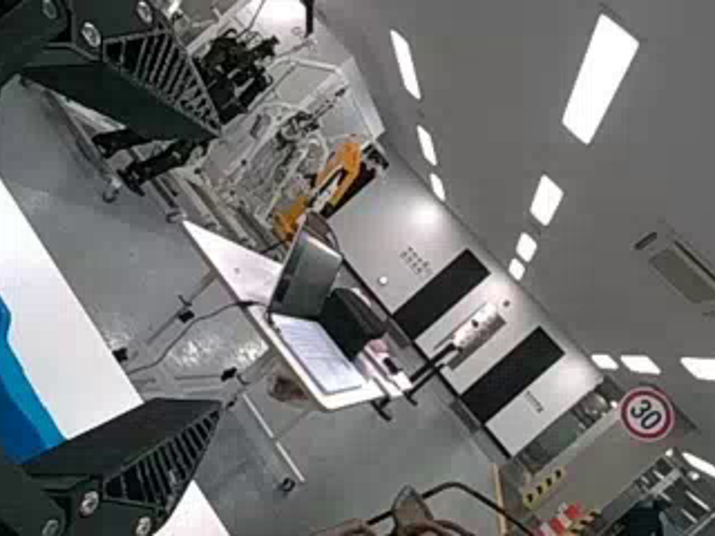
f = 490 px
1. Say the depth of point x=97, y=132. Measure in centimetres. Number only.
337
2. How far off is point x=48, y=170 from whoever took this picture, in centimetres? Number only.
267
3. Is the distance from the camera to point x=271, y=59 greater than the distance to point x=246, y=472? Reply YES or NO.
YES
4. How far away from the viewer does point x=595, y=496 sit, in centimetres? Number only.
681
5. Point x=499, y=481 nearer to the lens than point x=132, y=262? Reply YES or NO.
NO
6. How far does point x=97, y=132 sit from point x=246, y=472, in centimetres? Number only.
255
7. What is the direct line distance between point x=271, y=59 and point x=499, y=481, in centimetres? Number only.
646
